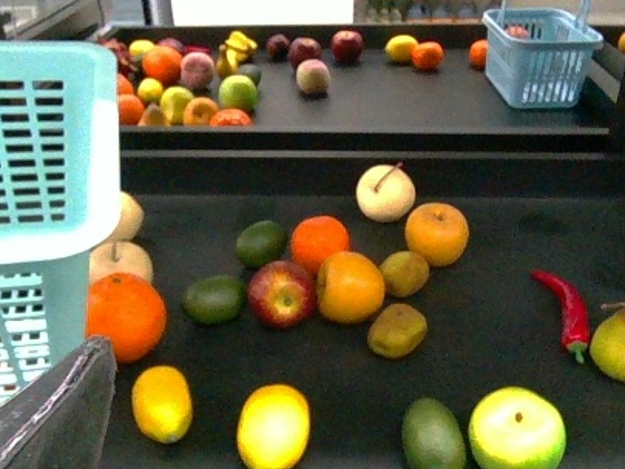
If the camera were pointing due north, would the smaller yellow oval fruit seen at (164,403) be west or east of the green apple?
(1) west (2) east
(1)
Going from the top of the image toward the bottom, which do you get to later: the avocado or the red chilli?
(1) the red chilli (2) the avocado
(2)
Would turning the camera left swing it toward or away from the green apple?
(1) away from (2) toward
(1)
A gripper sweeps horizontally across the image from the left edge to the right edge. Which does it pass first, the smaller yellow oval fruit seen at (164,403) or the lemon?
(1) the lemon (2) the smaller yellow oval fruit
(2)
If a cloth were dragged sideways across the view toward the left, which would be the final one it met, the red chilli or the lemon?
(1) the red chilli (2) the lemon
(2)
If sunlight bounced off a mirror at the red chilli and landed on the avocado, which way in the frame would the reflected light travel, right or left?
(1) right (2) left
(2)
